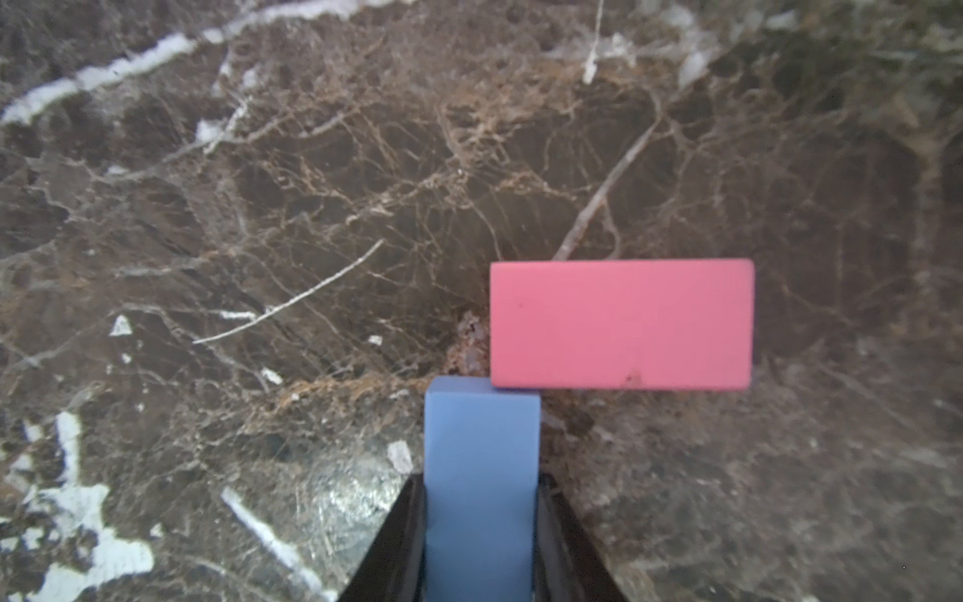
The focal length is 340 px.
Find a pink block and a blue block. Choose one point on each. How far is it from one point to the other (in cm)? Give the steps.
Pink block: pixel (593, 324), depth ~ 8.0 cm
Blue block: pixel (479, 421), depth ~ 8.3 cm
Difference across the image ~ 3.5 cm
Depth difference = 8.3 - 8.0 = 0.3 cm
Straight-line distance = sqrt(difference across the image**2 + depth difference**2) = sqrt(3.5**2 + 0.3**2) = 3.5 cm
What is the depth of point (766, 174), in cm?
9.0
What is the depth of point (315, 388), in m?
0.10
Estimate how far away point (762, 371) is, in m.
0.09
